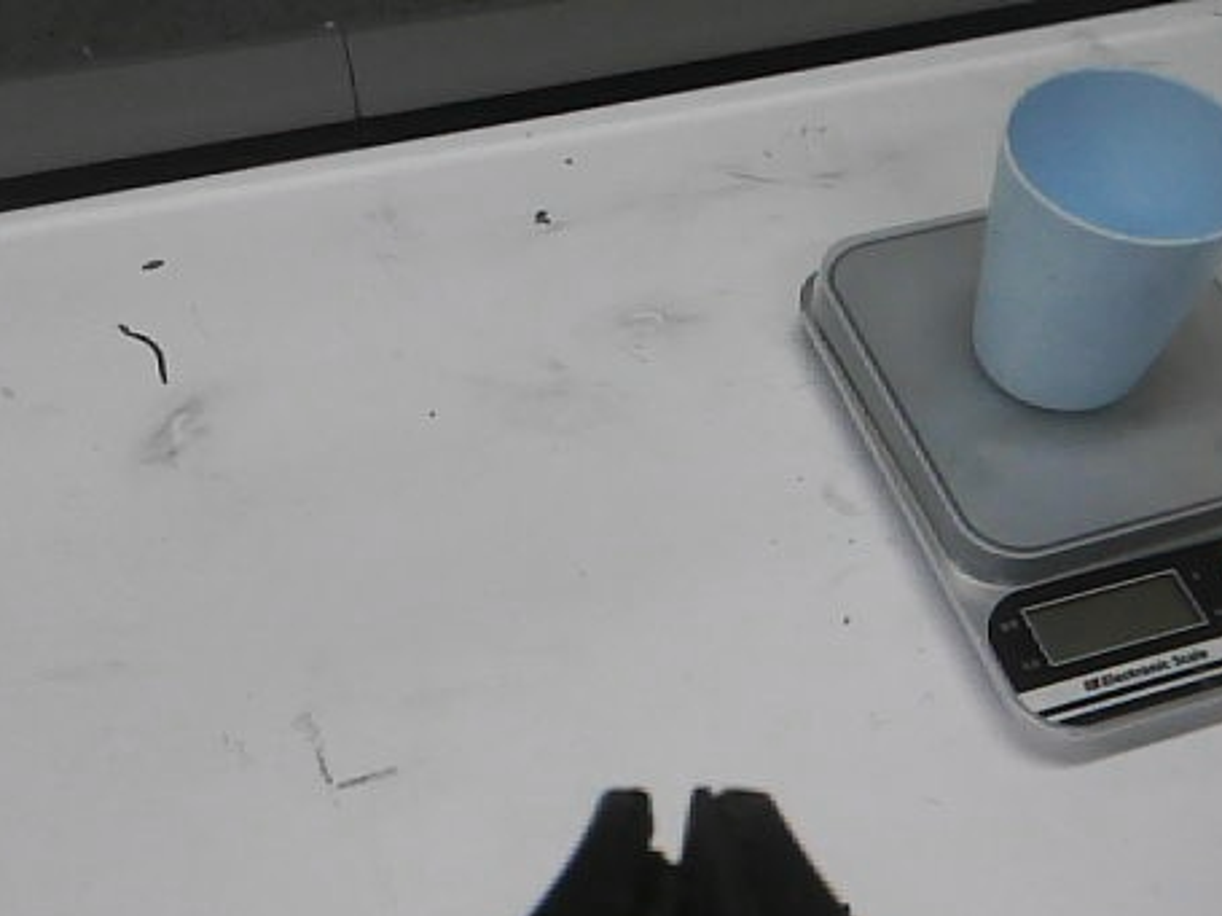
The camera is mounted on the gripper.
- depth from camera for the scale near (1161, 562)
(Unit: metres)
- 0.416 metres.
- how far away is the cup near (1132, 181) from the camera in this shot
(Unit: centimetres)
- 41.4 centimetres.
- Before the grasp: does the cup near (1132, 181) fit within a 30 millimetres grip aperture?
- No.
